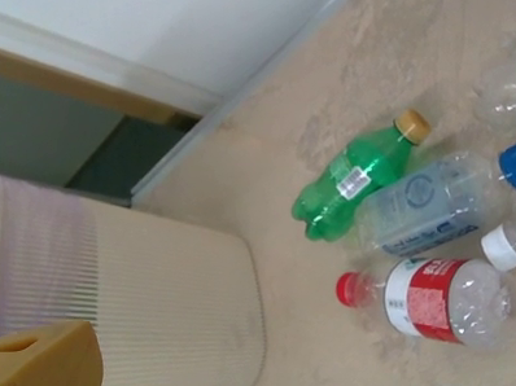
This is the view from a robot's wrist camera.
Operator: Relative to the TCP, is the green bottle located at column 351, row 179 off to the right? Answer yes or no.
Robot: Yes
Operator: From this vantage point, how far off is the green bottle located at column 351, row 179?
Robot: Roughly 46.6 centimetres
